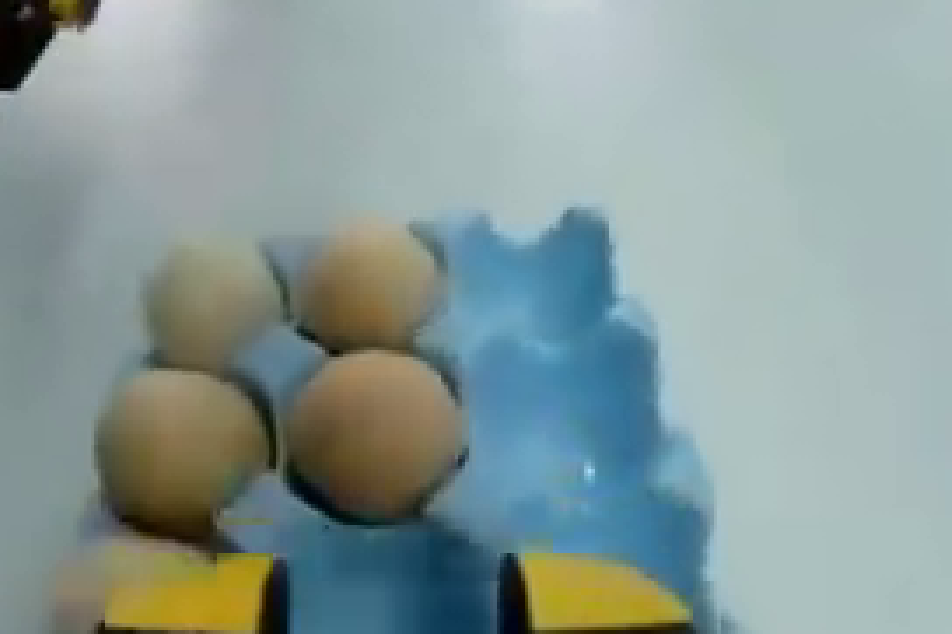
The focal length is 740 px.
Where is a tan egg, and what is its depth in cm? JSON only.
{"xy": [211, 295], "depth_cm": 19.0}
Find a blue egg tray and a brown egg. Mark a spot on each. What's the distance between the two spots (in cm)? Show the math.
Blue egg tray: at (600, 467), depth ~ 15.9 cm
Brown egg: at (372, 432), depth ~ 14.9 cm
Gap across the image ~ 5.4 cm
Depth gap = 15.9 - 14.9 = 1.0 cm
Total distance = sqrt(gap across the image**2 + depth gap**2) = sqrt(5.4**2 + 1.0**2) = 5.5 cm
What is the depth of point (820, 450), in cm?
16.9
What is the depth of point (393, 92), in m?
0.334
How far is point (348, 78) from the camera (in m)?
0.350
